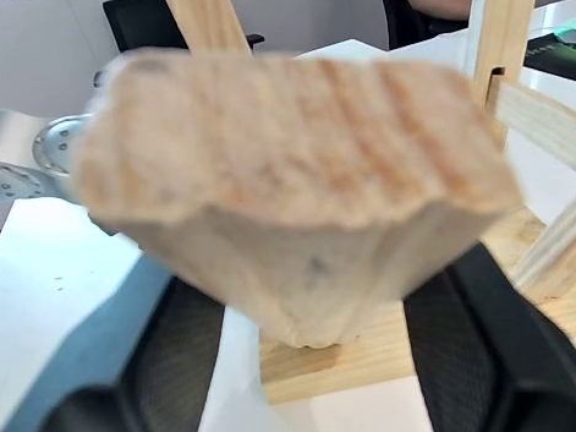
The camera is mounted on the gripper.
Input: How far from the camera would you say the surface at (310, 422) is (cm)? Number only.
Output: 23.3
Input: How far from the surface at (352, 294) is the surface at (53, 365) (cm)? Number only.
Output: 5.2
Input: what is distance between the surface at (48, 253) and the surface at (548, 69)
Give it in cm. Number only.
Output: 74.7
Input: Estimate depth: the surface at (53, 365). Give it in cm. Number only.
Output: 5.7
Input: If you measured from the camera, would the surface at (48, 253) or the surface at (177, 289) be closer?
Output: surface at (177, 289)
